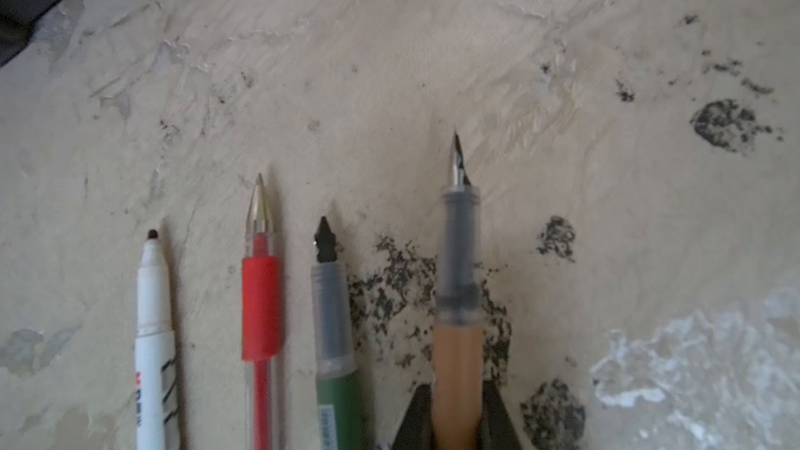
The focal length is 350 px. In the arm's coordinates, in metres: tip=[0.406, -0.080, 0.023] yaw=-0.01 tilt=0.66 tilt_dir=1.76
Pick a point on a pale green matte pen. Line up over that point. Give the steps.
Pale green matte pen: at (339, 400)
Where the gripper would land: (452, 406)
Offset right in the image ≈ -0.032 m
Offset up in the image ≈ 0.000 m
Image right, in the arm's axes = (cos(yaw), sin(yaw)) = (cos(-0.01), sin(-0.01)) = (1.000, -0.010)
Image up, in the arm's axes = (-sin(yaw), cos(yaw)) = (0.010, 1.000)
Move = offset right × image right + offset up × image up = -0.032 × (1.000, -0.010) + 0.000 × (0.010, 1.000) = (-0.032, 0.000) m
Goal = tip + move = (0.406, -0.080) + (-0.032, 0.000) = (0.374, -0.080) m
Length of the move = √((-0.032)² + 0.000²) = 0.032 m
Lined up before moving (within 0.02 m)? 0.032 ≥ 0.02, so no
